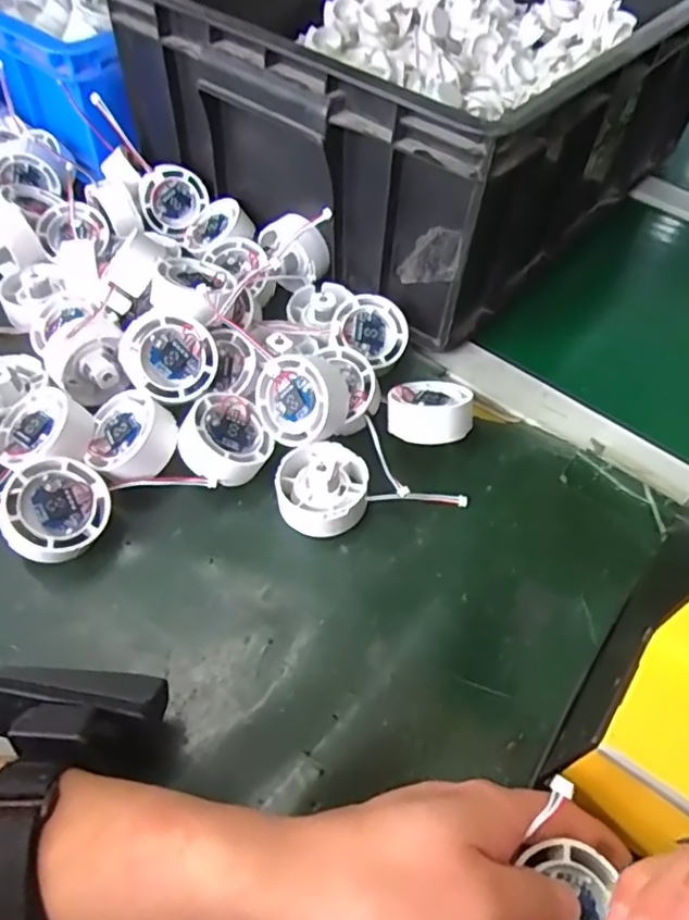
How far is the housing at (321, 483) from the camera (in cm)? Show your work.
Edge pixels: (322, 441), (321, 538)
True size ~ 5.8 cm
Size in the image = sqrt((322 - 321)**2 + (538 - 441)**2) = 97 px
Focal length ~ 640 px
Distance = focal length * true size / size in the image = 640 * 5.8 / 97 = 38.3 cm
